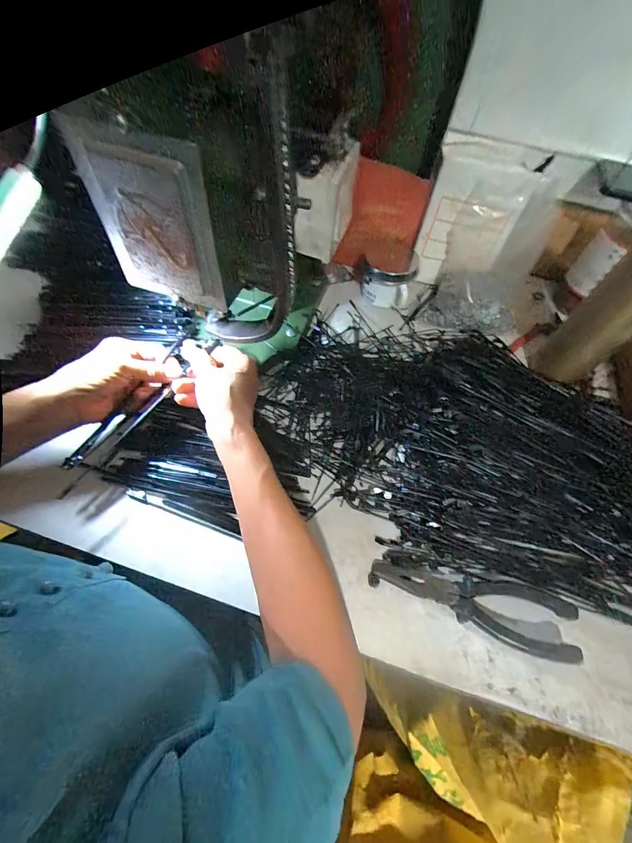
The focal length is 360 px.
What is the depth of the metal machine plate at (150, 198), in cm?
24.6
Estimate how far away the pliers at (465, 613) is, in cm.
32.2
